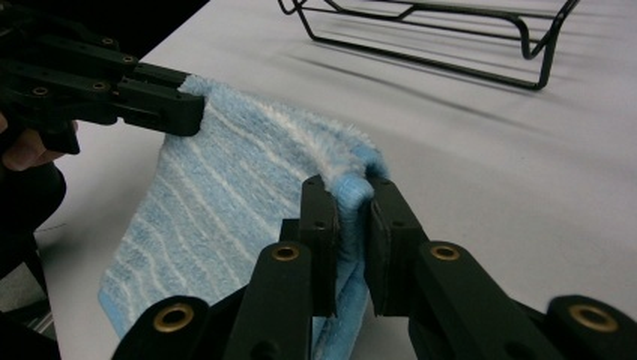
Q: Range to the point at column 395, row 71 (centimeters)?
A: 23.8 cm
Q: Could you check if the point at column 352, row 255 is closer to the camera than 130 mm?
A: yes
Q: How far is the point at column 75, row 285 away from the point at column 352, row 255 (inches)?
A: 9.7 in
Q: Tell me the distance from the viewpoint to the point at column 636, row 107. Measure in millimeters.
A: 157 mm
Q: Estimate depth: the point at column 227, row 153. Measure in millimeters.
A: 166 mm
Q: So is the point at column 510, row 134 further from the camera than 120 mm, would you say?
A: yes
